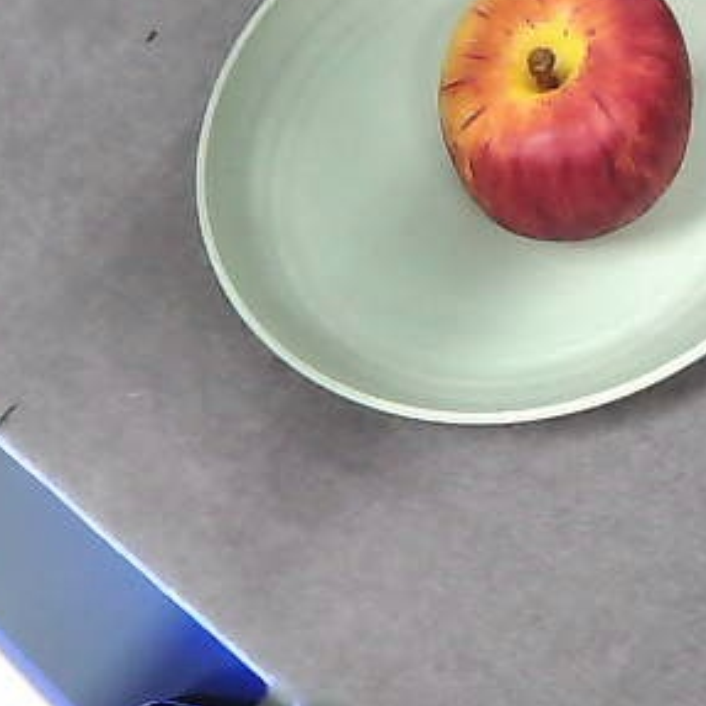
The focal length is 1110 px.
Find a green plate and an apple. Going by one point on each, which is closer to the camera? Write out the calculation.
Green plate: at (343, 217), depth ≈ 37.4 cm
Apple: at (564, 99), depth ≈ 29.0 cm
Comparison: 29.0 < 37.4
Closer to the camera: apple
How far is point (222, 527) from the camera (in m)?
0.355
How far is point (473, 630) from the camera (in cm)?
32.3
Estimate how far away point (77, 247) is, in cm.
40.3
